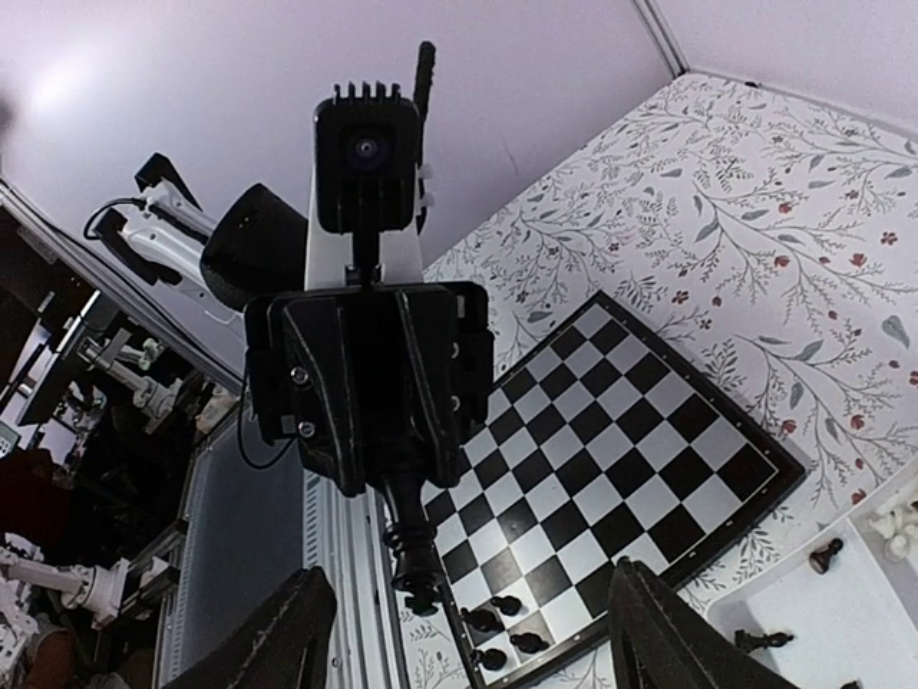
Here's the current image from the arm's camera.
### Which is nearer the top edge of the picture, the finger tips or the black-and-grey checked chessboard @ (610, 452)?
The black-and-grey checked chessboard @ (610, 452) is nearer the top of the picture than the finger tips.

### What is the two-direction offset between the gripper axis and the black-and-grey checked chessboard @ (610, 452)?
To center the black-and-grey checked chessboard @ (610, 452) on the tool axis, the gripper moves 11.6 cm right and 14.6 cm down.

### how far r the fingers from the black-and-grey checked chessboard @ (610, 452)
The distance separating the black-and-grey checked chessboard @ (610, 452) from the fingertips is 29.6 cm.

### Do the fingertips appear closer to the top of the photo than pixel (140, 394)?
No.

